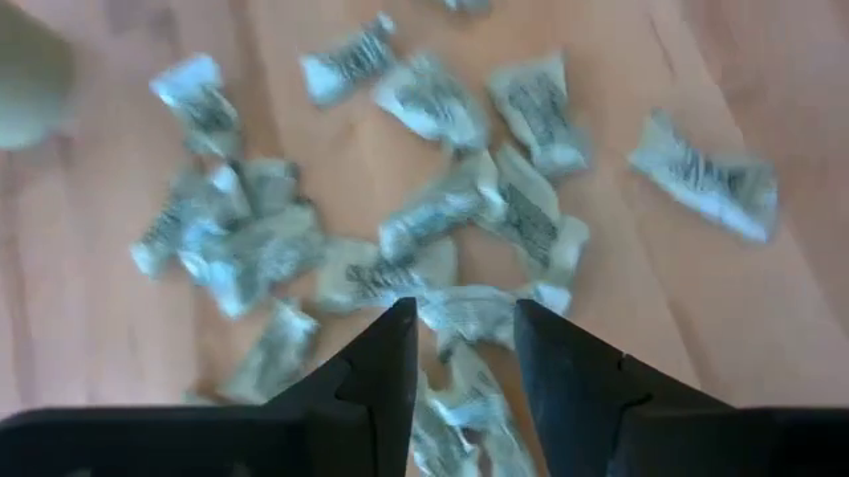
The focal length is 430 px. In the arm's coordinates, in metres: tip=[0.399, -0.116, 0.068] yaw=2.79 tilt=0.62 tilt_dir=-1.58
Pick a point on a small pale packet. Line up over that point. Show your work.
Small pale packet: pixel (726, 187)
Where the gripper would land: (487, 325)
Offset right in the picture ≈ 0.083 m
Offset up in the picture ≈ 0.046 m
Picture right, in the arm's axes = (cos(yaw), sin(yaw)) = (cos(2.79), sin(2.79)) = (-0.939, 0.344)
Picture up, in the arm's axes = (-sin(yaw), cos(yaw)) = (-0.344, -0.939)
Move = offset right · picture right + offset up · picture up = 0.083 · (-0.939, 0.344) + 0.046 · (-0.344, -0.939) = (-0.094, -0.015) m
Target = tip + move = (0.399, -0.116) + (-0.094, -0.015) = (0.305, -0.131) m
Distance to move = √((-0.094)² + (-0.015)²) = 0.095 m
Lined up already (within 0.02 m)? 0.095 ≥ 0.02, so no
